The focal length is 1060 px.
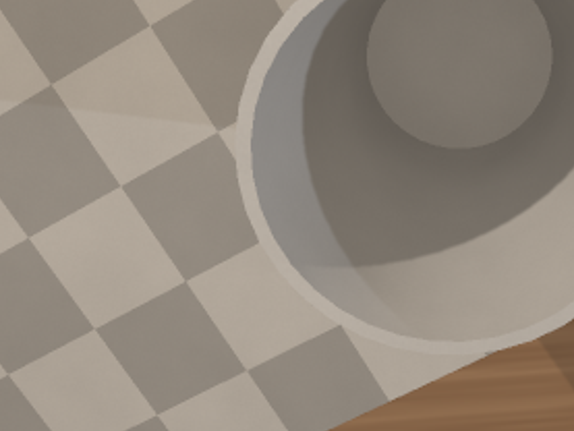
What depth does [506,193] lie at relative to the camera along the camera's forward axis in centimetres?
26.2

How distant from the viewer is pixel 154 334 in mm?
338

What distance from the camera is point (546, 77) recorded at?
0.286m

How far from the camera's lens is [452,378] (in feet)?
1.069

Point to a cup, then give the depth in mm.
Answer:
[450,146], 297 mm

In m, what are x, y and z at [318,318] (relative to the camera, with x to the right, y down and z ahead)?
(0.010, 0.032, 0.326)

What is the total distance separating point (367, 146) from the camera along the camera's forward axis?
273mm

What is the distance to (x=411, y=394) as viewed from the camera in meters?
0.330

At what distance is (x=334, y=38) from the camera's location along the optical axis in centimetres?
24.6

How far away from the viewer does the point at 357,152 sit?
26.6 centimetres
